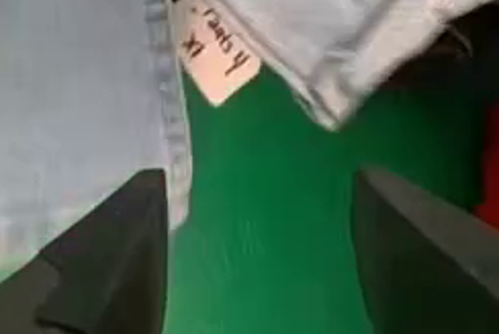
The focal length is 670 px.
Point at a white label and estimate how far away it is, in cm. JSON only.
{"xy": [213, 48], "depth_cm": 30.6}
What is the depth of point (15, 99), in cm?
25.2
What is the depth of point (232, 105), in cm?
31.0
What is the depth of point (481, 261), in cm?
7.1
